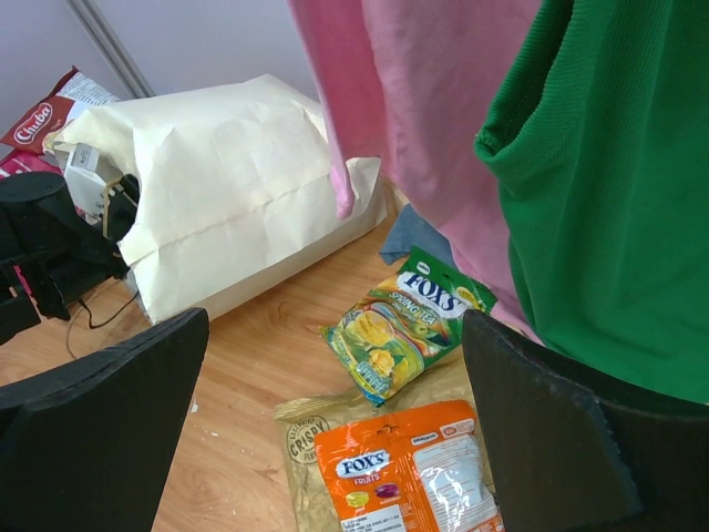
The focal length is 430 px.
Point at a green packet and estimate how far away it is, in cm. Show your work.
Location: (404, 326)
Edges: (349, 371), (462, 274)
Size in the image = √((462 - 349)² + (371 - 274)²) = 149 px
Real size ≈ 14.9 cm
Distance = focal length × real size / size in the image = 430 × 14.9 / 149 = 43.0 cm
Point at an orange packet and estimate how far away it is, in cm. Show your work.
Location: (402, 471)
Edges: (333, 500), (481, 463)
Size in the image = √((481 - 333)² + (500 - 463)²) = 153 px
Real size ≈ 11.9 cm
Distance = focal length × real size / size in the image = 430 × 11.9 / 153 = 33.4 cm
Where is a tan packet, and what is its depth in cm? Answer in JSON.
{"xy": [301, 418], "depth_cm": 41.1}
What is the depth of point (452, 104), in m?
0.298
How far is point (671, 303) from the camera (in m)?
0.362
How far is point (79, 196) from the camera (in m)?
0.468
